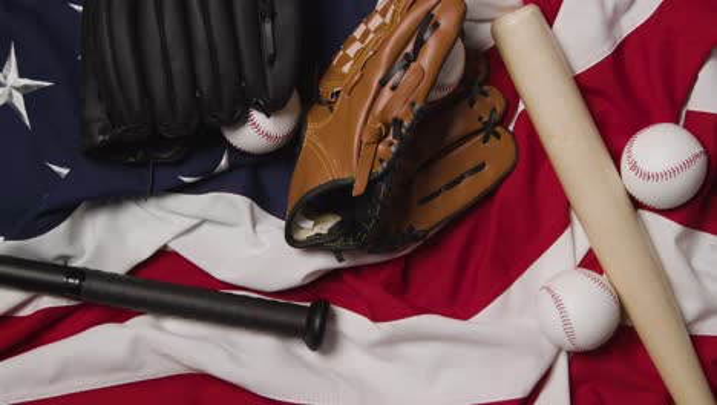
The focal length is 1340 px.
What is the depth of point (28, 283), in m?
1.206
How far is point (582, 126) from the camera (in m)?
1.197
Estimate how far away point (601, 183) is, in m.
1.194
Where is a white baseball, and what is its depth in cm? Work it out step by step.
Position in the image: (664, 166)
Edge pixels: (622, 178), (705, 152)
Size in the image = √((705 − 622)² + (178 − 152)²) = 87 px
Actual size ≈ 7.6 cm
Distance from the camera = focal length × actual size ÷ size in the image = 1340 × 7.6 ÷ 87 = 117.1 cm
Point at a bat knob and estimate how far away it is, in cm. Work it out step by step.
Position in the image: (316, 324)
Edge pixels: (311, 349), (320, 299)
Size in the image = √((320 − 311)² + (349 − 299)²) = 51 px
Actual size ≈ 4.4 cm
Distance from the camera = focal length × actual size ÷ size in the image = 1340 × 4.4 ÷ 51 = 115.6 cm
